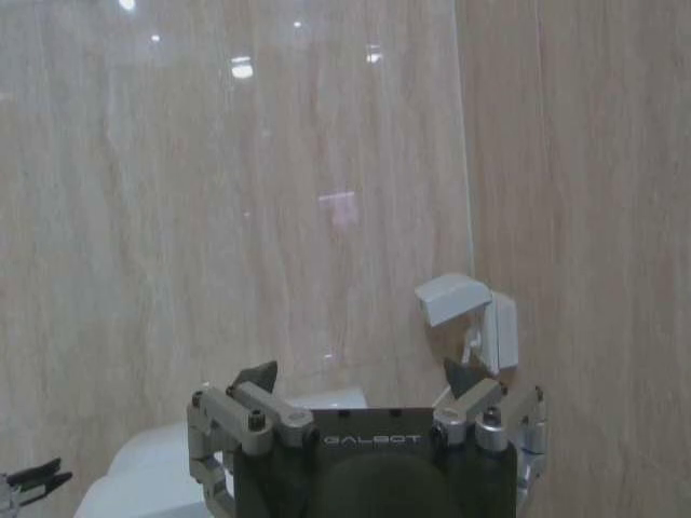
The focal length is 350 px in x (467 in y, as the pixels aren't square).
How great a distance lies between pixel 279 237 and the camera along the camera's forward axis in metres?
0.706

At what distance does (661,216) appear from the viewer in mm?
324

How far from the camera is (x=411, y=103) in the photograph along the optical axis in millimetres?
712

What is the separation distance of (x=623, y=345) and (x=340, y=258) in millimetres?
468

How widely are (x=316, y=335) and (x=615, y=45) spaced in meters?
0.572

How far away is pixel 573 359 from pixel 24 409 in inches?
36.92

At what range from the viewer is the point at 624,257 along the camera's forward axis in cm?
36.9

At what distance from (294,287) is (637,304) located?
0.542 metres

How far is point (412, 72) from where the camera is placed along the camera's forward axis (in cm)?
71.1

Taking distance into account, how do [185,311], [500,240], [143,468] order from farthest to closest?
[185,311], [500,240], [143,468]

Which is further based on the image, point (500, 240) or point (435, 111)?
point (435, 111)

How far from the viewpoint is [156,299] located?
0.685m

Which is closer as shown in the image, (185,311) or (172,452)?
(172,452)

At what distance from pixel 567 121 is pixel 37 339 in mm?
925

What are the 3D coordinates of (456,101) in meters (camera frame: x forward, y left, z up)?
(0.714, -0.223, 0.247)

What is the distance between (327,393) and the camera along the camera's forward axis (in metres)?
0.676

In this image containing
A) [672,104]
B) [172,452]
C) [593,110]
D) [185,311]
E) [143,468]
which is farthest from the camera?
[185,311]

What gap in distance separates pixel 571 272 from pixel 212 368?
0.637 meters

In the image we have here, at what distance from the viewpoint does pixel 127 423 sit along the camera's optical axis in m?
0.680

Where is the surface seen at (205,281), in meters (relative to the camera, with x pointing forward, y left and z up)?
(0.695, 0.283, -0.027)

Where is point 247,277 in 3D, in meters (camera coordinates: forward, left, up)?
(0.704, 0.201, -0.023)

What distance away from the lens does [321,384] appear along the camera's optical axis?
728mm

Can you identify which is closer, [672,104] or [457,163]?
[672,104]
